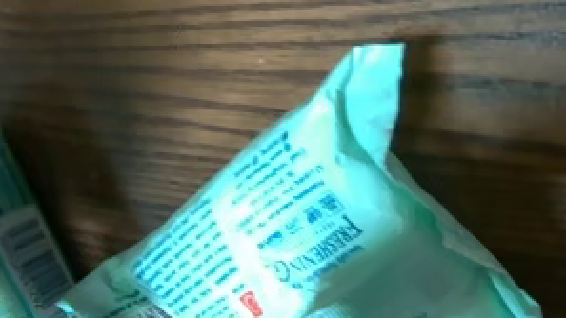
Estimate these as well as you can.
Question: Find the depth of the surface at column 27, row 195.
Answer: I'd say 18.9 cm.

Question: Is distance camera to the surface at column 155, row 160 smaller than 8 cm? Yes or no?
Answer: No.

Question: is the surface at column 4, row 145 closer than 9 cm to the camera
Yes or no?
Answer: No.

Question: depth from camera for the surface at column 187, row 311
Answer: Maybe 13.2 cm.

Question: Along the viewing direction, how far away is the surface at column 170, row 250?
Answer: 13.1 cm, roughly.

